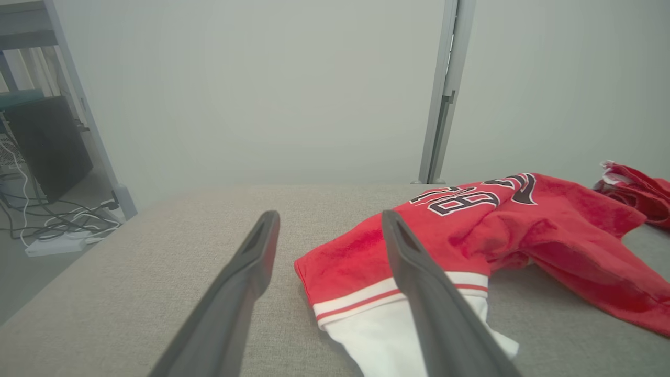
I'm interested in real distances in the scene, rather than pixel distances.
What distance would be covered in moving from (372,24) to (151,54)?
56.2cm

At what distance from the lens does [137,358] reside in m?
0.195

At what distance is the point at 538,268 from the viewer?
263 mm

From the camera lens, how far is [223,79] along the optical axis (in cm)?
67.3

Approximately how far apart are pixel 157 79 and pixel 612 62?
1.214m

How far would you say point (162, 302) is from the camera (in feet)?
0.790

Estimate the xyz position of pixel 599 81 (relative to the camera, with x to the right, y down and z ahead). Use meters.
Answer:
(0.727, -0.283, 0.678)

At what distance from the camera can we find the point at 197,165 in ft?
2.573

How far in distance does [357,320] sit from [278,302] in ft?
0.254

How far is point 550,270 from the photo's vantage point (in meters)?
0.228

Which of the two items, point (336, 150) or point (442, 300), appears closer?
point (442, 300)

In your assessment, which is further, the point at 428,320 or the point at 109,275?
the point at 109,275

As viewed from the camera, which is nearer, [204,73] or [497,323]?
[497,323]

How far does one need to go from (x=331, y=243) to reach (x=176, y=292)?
0.531 feet

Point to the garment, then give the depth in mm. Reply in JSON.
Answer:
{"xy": [471, 235], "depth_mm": 220}

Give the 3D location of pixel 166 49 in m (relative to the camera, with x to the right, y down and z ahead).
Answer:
(-0.425, -0.340, 0.634)

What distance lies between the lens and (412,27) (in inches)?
24.81

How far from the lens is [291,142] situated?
75.7cm

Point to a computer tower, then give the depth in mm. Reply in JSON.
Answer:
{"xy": [47, 173], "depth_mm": 1162}
